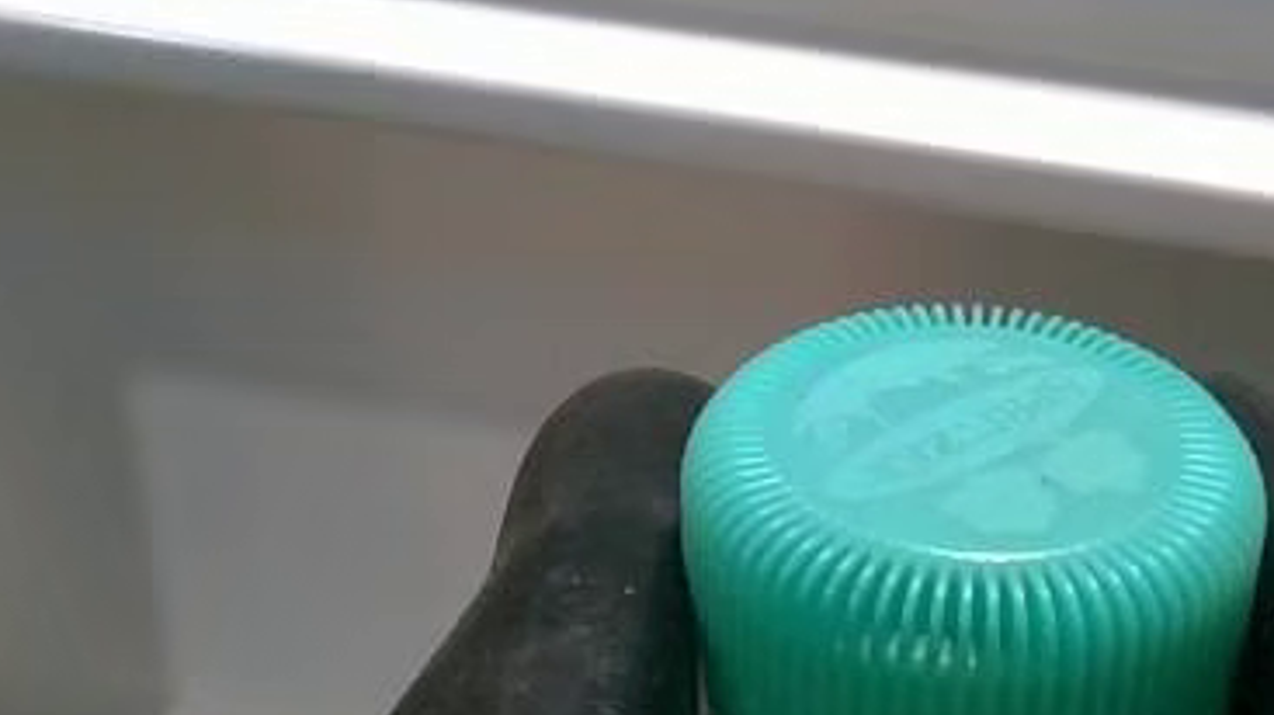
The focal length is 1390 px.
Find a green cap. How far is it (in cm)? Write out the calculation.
Position in the image: (977, 529)
Endpoints: (696, 588), (1251, 588)
Span in pixels = 1251 − 696 = 555 px
Real span ≈ 2.8 cm
Depth = focal length × real span ÷ span in pixels = 1390 × 2.8 ÷ 555 = 7.0 cm
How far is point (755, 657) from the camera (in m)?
0.069
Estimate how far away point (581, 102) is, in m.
0.187
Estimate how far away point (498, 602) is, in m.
0.067
